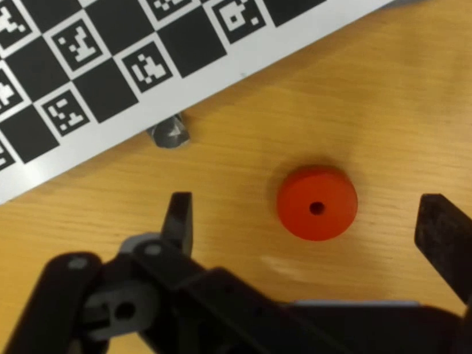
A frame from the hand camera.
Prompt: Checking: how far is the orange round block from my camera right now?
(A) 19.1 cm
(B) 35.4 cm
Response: A

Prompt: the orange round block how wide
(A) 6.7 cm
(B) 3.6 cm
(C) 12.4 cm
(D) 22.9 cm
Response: B

